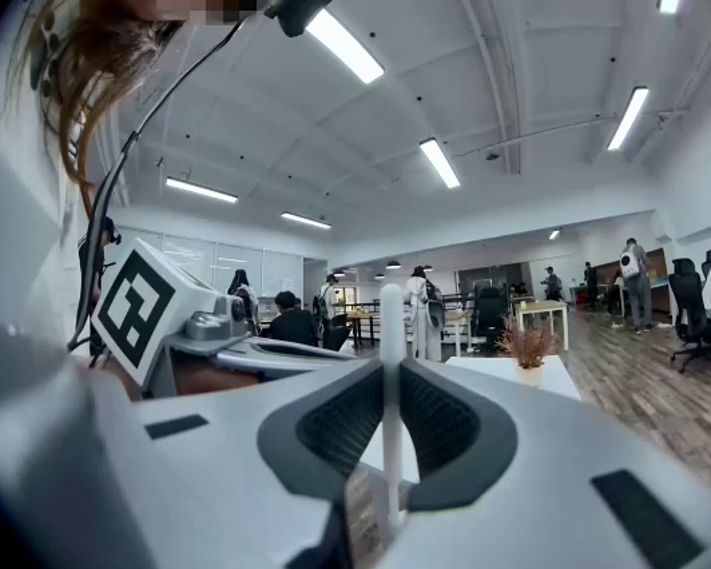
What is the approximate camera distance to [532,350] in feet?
1.730

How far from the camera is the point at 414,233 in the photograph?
433.1 cm

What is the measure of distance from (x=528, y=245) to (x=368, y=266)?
4621mm

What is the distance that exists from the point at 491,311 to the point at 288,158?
4.617m

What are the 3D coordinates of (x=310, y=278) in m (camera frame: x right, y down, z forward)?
(-1.287, -0.161, 5.828)

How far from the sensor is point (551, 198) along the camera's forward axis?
2451 mm

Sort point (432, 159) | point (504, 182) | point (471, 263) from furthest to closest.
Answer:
point (471, 263)
point (504, 182)
point (432, 159)

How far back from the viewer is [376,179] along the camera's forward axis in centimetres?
384.2

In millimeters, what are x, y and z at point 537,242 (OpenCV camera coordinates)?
(4960, -1045, 4107)

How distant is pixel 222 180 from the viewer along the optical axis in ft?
12.018

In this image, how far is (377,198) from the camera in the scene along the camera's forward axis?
470.0 centimetres

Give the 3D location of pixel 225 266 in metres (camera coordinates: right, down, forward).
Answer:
(-2.803, -0.327, 4.060)

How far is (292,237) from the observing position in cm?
515.4

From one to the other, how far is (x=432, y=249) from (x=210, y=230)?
4813 mm

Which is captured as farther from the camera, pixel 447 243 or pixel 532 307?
pixel 447 243

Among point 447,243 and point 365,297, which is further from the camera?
point 365,297

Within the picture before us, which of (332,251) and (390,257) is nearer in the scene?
(390,257)

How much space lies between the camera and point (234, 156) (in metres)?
3.130

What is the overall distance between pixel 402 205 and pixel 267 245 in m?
3.404

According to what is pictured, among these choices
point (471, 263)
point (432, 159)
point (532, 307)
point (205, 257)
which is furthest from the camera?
point (471, 263)

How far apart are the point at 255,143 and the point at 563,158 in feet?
18.212

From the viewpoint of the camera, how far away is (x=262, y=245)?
4644 mm

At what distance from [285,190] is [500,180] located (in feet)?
14.882
